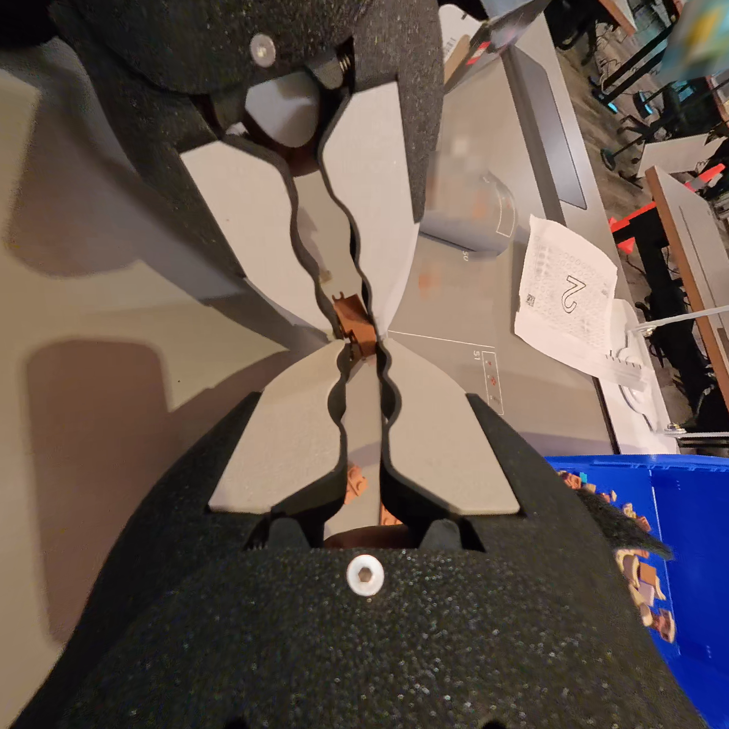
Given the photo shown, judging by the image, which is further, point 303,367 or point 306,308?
point 306,308

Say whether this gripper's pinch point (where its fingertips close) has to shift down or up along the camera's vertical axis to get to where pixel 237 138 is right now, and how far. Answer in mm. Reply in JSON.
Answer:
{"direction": "up", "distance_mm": 59}

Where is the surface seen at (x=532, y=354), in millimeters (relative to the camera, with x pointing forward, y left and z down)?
(306, -168, -10)

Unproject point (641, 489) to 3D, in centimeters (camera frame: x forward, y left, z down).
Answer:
(34.3, -31.1, 14.0)

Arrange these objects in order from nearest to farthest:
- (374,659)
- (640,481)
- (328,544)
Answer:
(374,659), (328,544), (640,481)

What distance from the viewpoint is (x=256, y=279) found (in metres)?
0.116

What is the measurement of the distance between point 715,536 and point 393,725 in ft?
1.525

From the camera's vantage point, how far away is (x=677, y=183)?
1.373 m

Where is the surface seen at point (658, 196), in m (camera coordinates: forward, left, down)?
(1.231, -1.183, -0.678)

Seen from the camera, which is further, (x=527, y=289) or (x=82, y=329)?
(x=527, y=289)

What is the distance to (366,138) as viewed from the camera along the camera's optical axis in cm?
9.4

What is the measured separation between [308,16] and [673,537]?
1.694ft

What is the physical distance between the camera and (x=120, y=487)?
0.132 metres

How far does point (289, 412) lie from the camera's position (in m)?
0.087

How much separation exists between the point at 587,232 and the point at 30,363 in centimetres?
58.6

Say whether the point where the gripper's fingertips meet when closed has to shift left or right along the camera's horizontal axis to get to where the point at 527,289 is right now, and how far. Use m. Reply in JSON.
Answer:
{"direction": "right", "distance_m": 0.168}

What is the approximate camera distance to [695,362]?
51.66 inches

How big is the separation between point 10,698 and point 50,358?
0.396ft

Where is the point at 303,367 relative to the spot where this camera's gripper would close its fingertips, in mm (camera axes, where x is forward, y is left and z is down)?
(-38, 21, 11)

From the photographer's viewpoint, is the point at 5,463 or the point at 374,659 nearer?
the point at 374,659

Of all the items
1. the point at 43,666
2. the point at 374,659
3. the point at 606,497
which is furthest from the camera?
the point at 606,497

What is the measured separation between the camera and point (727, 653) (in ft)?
0.961

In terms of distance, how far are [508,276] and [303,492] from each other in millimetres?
316

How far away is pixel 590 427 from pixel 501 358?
5.83 inches

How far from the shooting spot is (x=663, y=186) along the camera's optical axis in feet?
4.041

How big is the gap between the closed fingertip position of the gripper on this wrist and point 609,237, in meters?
0.542

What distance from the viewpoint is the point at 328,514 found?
77 millimetres
